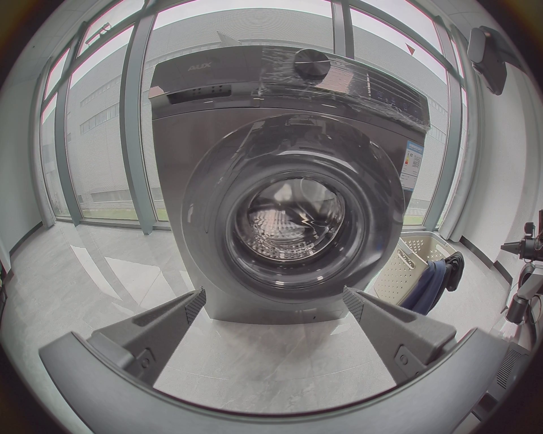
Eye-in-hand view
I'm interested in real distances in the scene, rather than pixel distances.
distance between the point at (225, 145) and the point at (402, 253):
76.6 centimetres.
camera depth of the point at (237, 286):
36.1 centimetres.
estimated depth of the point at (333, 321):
54.5 centimetres.
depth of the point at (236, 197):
27.5 centimetres.
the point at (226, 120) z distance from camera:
21.3 centimetres.
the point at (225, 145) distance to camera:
21.1 centimetres.
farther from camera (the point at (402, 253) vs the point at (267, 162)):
The point at (402, 253).
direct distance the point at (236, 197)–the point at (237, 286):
23.7 centimetres.
